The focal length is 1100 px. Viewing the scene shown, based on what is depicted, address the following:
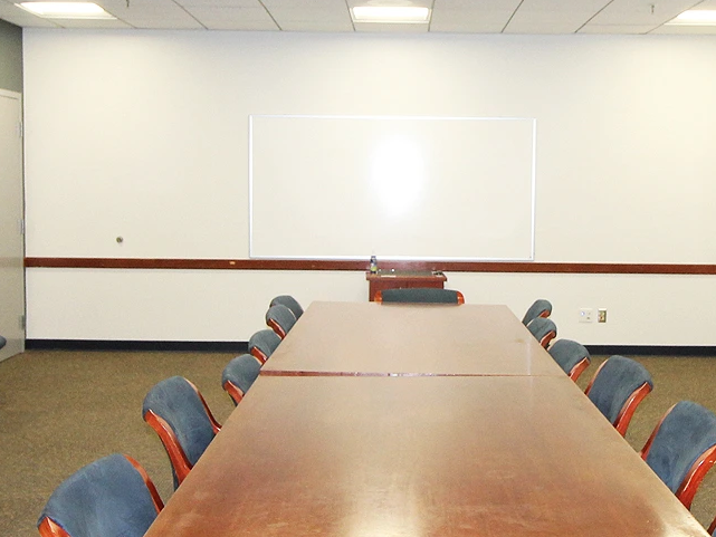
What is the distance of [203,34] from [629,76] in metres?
3.20

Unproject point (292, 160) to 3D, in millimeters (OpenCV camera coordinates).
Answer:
(-490, -817, 8343)

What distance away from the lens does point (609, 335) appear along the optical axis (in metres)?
8.47

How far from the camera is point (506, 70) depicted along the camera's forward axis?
27.1 ft

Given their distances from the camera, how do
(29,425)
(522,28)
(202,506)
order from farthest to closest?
(522,28)
(29,425)
(202,506)

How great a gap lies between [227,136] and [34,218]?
62.3 inches

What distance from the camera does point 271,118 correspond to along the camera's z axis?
8311 millimetres

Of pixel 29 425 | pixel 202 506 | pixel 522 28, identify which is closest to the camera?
pixel 202 506

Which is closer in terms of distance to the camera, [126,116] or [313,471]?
[313,471]

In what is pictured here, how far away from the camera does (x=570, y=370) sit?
4155mm

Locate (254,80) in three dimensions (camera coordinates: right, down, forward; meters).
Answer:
(-0.77, -1.40, 8.29)

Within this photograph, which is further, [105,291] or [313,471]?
[105,291]

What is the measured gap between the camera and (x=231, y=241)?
8.42 m

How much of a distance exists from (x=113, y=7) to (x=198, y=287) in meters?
2.23

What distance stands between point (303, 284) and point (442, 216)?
118 centimetres

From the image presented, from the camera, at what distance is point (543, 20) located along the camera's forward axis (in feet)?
24.6

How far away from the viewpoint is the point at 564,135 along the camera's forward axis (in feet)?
27.1

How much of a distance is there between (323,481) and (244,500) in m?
0.22

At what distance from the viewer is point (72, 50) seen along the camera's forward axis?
326 inches

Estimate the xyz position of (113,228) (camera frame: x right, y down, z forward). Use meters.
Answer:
(-1.84, -0.30, 8.43)

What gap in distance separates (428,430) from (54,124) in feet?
19.7

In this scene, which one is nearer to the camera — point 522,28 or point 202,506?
point 202,506

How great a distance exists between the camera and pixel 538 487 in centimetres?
252
